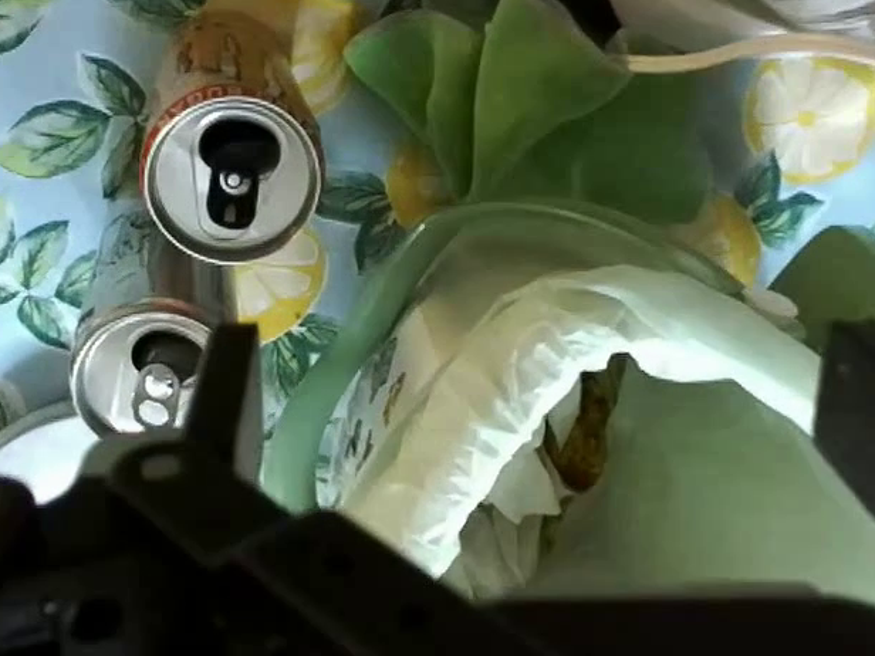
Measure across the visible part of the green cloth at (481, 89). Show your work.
Actual size: about 16.0 cm
Opposite edges: (358, 76), (694, 112)
Apparent size = sqrt((694 - 358)^2 + (112 - 76)^2) = 338 px
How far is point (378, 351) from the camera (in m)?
0.432
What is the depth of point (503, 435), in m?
0.298
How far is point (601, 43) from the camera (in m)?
0.458
